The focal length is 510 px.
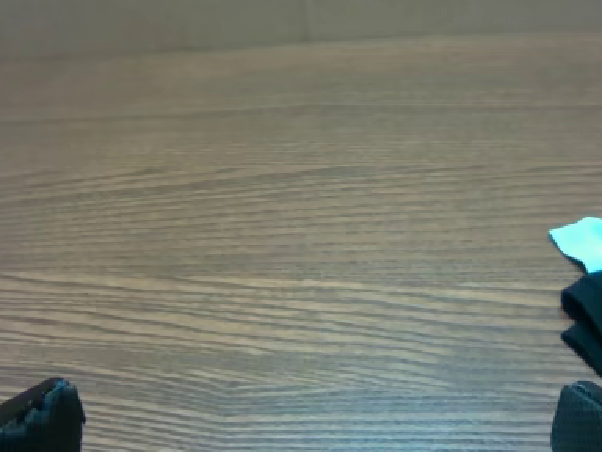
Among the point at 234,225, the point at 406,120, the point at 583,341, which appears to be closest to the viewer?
the point at 583,341

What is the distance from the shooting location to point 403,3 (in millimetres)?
552

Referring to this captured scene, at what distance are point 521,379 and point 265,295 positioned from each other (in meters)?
0.15

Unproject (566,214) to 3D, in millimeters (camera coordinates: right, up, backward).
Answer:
(176, 8, -330)

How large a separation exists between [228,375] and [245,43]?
17.94 inches

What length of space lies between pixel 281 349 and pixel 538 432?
5.27 inches

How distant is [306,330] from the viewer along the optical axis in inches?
11.43

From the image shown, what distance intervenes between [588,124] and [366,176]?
7.38 inches

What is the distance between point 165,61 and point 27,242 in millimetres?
312

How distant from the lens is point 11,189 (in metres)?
0.45

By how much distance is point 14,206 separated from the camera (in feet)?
1.39

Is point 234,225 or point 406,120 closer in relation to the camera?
point 234,225

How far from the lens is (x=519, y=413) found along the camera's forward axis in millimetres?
237

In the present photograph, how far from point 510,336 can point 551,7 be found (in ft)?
1.38

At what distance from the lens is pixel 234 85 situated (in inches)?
21.27

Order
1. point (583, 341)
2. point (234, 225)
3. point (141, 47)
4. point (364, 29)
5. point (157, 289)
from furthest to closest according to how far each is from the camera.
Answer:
point (141, 47), point (364, 29), point (234, 225), point (157, 289), point (583, 341)

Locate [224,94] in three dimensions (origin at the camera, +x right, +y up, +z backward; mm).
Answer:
(-77, 135, -524)

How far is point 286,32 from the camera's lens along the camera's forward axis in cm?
59.8

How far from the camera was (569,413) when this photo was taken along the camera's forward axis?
9.0cm

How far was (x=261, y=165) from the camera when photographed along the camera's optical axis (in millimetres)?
421

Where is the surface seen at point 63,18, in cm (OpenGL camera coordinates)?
(-29.1, 25.5, -62.7)

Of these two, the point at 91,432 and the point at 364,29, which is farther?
the point at 364,29
